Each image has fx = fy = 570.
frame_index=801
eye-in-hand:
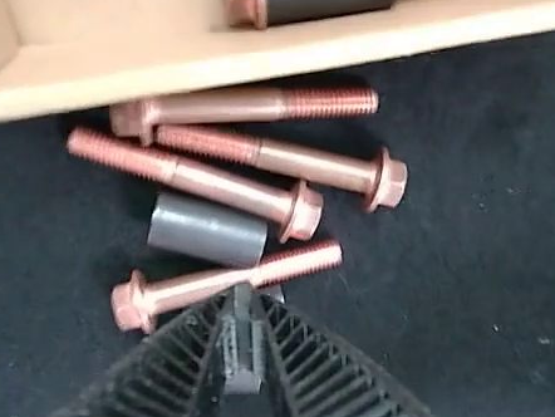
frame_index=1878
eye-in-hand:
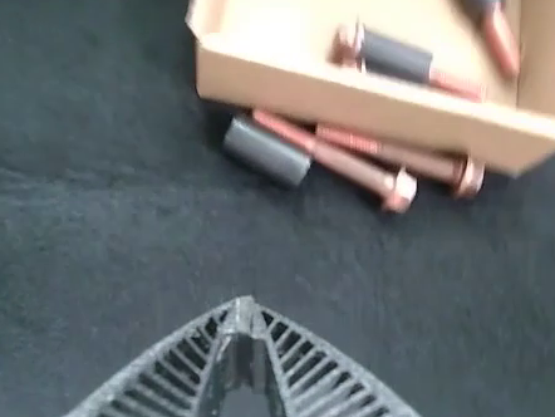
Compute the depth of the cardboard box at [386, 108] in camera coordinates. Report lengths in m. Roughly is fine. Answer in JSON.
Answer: {"estimate_m": 0.21}
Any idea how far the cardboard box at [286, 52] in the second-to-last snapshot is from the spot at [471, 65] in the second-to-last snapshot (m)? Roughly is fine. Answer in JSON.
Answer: {"estimate_m": 0.06}
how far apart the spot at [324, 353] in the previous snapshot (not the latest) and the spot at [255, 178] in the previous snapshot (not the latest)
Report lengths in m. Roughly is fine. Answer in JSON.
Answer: {"estimate_m": 0.08}
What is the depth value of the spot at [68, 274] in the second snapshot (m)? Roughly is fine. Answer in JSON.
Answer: {"estimate_m": 0.20}
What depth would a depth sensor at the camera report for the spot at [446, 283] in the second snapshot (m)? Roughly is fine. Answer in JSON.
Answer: {"estimate_m": 0.23}
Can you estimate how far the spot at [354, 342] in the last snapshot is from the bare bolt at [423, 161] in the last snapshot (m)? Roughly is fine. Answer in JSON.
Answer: {"estimate_m": 0.08}
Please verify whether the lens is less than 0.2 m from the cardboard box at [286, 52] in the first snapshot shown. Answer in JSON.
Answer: {"estimate": true}
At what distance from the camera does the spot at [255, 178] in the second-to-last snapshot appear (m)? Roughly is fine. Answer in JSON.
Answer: {"estimate_m": 0.17}
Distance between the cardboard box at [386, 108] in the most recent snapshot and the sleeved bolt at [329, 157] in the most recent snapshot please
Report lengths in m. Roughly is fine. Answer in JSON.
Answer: {"estimate_m": 0.03}
